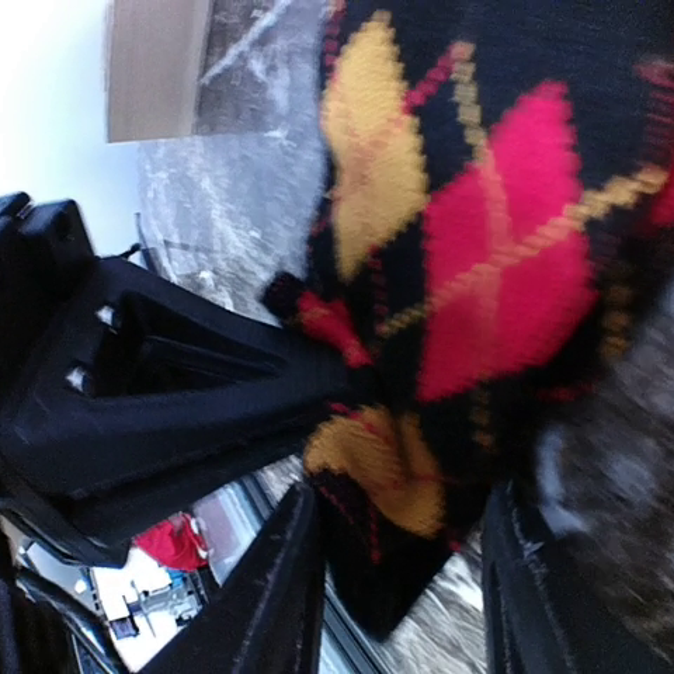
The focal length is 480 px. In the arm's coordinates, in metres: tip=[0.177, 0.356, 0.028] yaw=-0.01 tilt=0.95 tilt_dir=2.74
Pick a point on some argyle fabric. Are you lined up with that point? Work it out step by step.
Argyle fabric: pixel (532, 153)
Spot straight below the gripper: (459, 486)
Gap right in the picture ≈ 0.012 m
Gap up in the picture ≈ 0.059 m
Picture right, in the arm's axes = (cos(yaw), sin(yaw)) = (cos(-0.01), sin(-0.01)) = (1.000, -0.010)
Picture up, in the arm's axes = (-sin(yaw), cos(yaw)) = (0.010, 1.000)
Move = gap right · picture right + gap up · picture up = 0.012 · (1.000, -0.010) + 0.059 · (0.010, 1.000) = (0.013, 0.059) m
New position = tip + move = (0.177, 0.356) + (0.013, 0.059) = (0.190, 0.415) m
Length of the move = √(0.013² + 0.059²) = 0.060 m
Lined up (within 0.02 m)? 0.060 ≥ 0.02, so no
